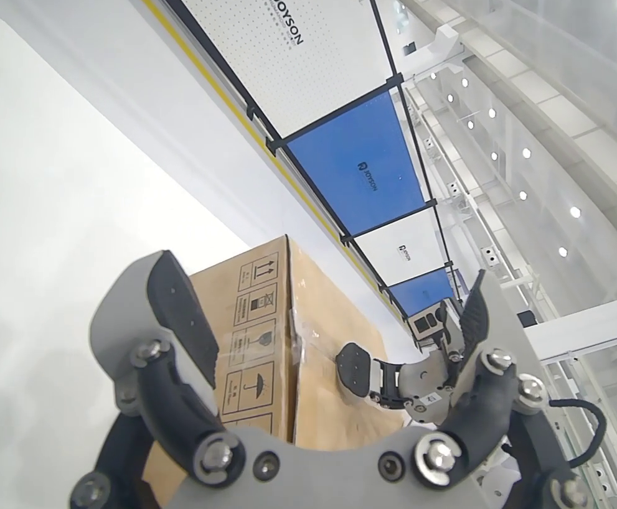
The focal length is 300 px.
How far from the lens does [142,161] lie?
15.70 inches

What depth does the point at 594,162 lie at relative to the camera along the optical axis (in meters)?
6.027

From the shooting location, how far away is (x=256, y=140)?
2.367 metres

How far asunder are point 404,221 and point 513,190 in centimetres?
678.8

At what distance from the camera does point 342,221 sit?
3.336 meters

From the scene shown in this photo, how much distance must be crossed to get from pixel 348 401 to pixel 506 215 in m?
9.565

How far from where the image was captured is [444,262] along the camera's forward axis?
13.360 ft

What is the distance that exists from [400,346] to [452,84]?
8658mm

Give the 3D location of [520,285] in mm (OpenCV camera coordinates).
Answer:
(5531, 827, 7304)

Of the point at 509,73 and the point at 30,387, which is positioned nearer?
the point at 30,387

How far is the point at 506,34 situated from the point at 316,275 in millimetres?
10609

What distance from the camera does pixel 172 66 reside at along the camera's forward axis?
5.532ft

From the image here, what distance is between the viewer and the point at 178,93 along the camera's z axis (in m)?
1.660

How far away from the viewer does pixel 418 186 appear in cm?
297.7

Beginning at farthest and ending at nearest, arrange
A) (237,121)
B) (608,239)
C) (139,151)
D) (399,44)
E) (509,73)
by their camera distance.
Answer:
1. (399,44)
2. (509,73)
3. (608,239)
4. (237,121)
5. (139,151)

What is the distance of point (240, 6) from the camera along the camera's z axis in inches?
70.06

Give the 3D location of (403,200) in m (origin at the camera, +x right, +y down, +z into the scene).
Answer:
(1.012, -0.583, 3.119)

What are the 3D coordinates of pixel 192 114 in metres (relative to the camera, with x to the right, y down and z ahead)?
(-0.659, -0.796, 1.712)

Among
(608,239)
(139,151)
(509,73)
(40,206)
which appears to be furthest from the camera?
(509,73)

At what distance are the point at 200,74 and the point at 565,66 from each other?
8.754m

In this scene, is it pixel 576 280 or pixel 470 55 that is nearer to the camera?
pixel 576 280

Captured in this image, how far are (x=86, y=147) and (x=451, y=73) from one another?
37.258ft

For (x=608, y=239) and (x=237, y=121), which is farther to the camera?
(x=608, y=239)
